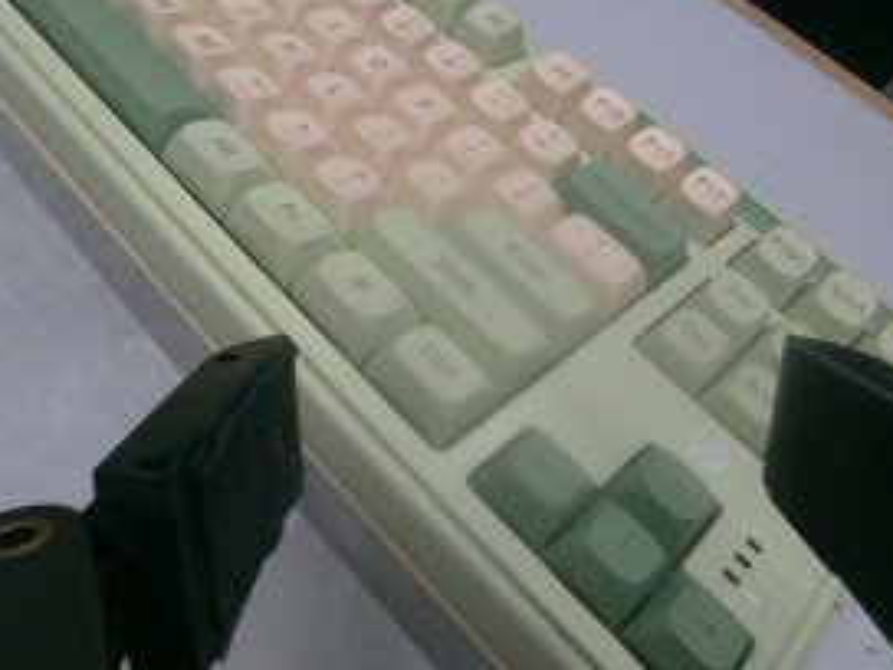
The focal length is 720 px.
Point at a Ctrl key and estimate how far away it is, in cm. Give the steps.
Location: (425, 372)
Opposite edges: (395, 342), (471, 424)
Size in pixels = √((471 − 395)² + (424 − 342)²) = 112 px
Physical size ≈ 2.2 cm
Distance = focal length × physical size / size in pixels = 720 × 2.2 / 112 = 14.1 cm
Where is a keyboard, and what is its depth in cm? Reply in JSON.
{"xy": [375, 178], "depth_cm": 16.6}
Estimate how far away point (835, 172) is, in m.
0.321
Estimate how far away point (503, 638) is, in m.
0.127
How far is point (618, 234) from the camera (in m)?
0.180
